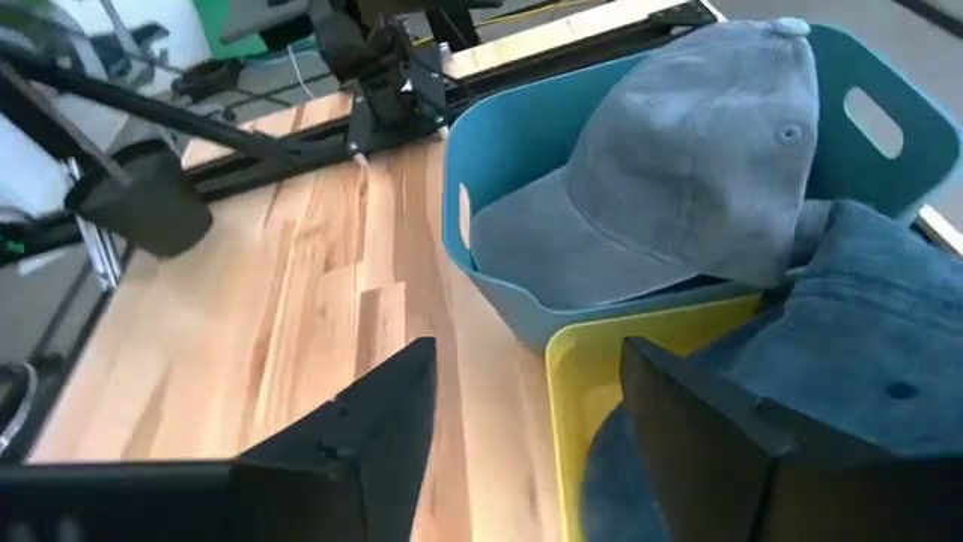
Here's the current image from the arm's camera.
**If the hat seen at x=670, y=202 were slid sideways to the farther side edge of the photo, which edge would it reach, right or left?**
left

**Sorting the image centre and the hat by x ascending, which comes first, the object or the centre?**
the centre

